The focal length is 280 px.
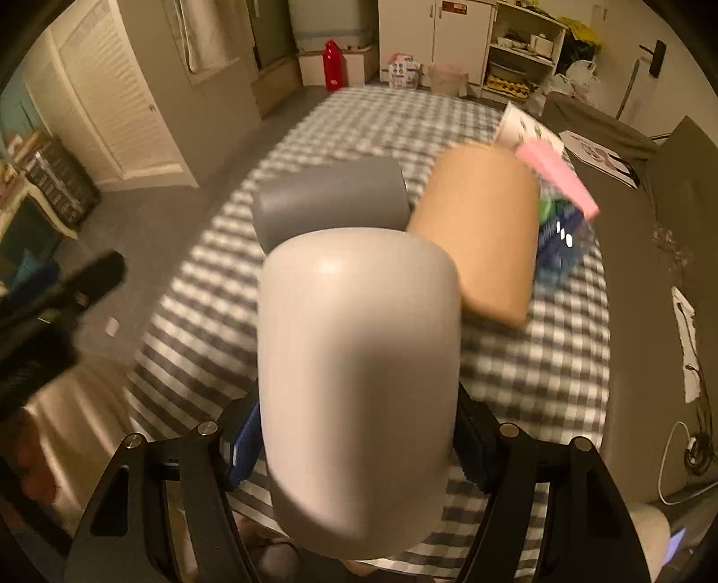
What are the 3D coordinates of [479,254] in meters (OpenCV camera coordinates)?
(0.054, -0.021, 0.115)

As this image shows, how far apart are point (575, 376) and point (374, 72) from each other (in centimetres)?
215.4

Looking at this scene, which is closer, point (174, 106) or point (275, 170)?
point (275, 170)

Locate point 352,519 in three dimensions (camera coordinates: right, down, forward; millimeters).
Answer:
(-2, 66, 64)

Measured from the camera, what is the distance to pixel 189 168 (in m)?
0.963

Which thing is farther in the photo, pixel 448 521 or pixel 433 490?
pixel 448 521

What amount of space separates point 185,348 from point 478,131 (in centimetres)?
42.7

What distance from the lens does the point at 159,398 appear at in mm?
169

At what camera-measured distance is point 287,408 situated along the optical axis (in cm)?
7.1

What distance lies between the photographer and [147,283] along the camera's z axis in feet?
2.765

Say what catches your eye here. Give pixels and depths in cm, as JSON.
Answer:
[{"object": "white cup", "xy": [359, 386], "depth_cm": 6.7}, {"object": "grey cup", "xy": [330, 197], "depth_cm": 16.5}, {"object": "pink box", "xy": [557, 180], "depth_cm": 18.8}, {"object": "tan cup", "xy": [480, 233], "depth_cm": 11.6}]

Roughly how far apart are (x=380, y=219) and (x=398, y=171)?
3.4 cm

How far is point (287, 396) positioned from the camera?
71 millimetres

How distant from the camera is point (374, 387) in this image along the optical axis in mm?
68

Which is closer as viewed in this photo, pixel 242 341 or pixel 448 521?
pixel 448 521

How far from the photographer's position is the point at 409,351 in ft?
0.231

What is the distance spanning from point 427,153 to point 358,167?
0.160 metres

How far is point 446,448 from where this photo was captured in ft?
0.259
